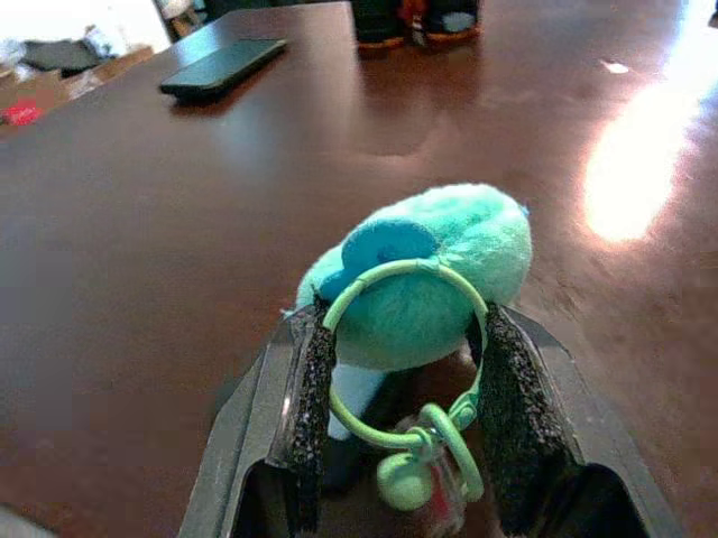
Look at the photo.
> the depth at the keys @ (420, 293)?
10.6 centimetres
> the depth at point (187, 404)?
16.8 centimetres
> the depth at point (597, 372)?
14.7 centimetres
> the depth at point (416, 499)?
10.3 centimetres
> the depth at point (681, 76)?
30.6 centimetres
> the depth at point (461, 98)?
34.2 centimetres
